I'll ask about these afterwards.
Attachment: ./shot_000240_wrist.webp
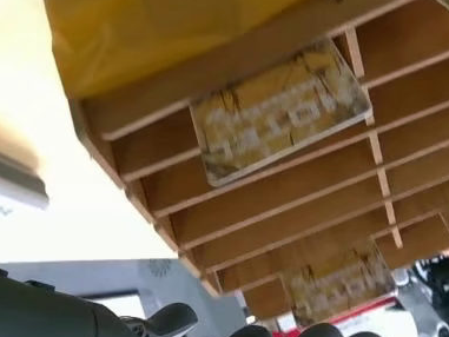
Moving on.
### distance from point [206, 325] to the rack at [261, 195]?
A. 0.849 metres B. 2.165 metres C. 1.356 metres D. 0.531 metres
C

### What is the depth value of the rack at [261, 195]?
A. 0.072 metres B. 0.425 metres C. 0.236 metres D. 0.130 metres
C

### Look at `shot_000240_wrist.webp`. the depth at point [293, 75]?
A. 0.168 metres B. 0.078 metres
A

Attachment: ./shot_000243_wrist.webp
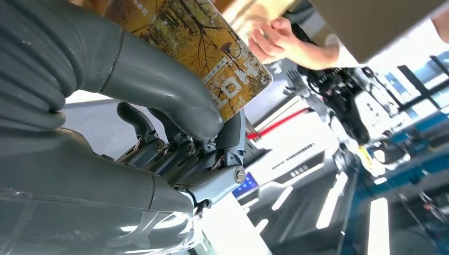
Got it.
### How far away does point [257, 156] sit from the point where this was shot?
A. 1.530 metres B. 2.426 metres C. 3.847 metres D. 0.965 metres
A

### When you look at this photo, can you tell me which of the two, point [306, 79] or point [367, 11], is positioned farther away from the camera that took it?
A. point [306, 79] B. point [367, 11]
A

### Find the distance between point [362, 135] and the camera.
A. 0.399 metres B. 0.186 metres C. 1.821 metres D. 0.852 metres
C

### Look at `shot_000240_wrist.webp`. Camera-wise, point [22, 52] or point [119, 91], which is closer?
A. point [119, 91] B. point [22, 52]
A

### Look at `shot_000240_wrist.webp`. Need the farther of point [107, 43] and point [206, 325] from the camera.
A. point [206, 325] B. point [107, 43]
A

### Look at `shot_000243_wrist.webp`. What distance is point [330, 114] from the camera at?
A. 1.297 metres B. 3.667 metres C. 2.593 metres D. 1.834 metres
D

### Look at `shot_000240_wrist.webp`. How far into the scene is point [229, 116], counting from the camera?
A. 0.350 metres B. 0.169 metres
B

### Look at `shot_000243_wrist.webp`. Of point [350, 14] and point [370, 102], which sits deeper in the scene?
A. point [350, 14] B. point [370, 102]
B

